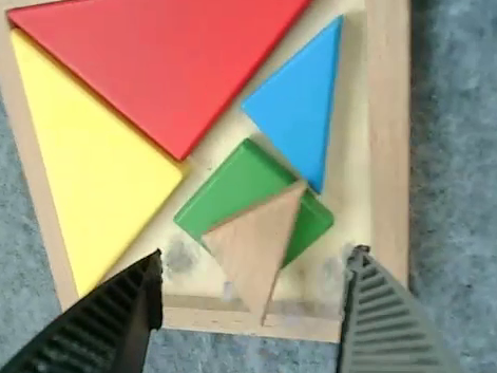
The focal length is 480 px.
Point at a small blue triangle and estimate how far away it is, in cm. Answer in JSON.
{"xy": [306, 101], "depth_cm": 12.7}
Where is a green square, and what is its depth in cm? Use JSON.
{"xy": [243, 191], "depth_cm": 14.2}
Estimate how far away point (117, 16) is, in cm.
13.4
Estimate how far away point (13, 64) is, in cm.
15.1
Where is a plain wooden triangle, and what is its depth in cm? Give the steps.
Position in the image: (259, 244)
Opposite edges: (210, 229), (285, 254)
Apparent size = sqrt((285 - 210)**2 + (254 - 229)**2) = 79 px
Real size ~ 2.3 cm
Depth = focal length * real size / apparent size = 480 * 2.3 / 79 = 14.0 cm
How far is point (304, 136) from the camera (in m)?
0.131
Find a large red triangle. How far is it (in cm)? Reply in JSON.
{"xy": [180, 49], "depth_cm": 13.2}
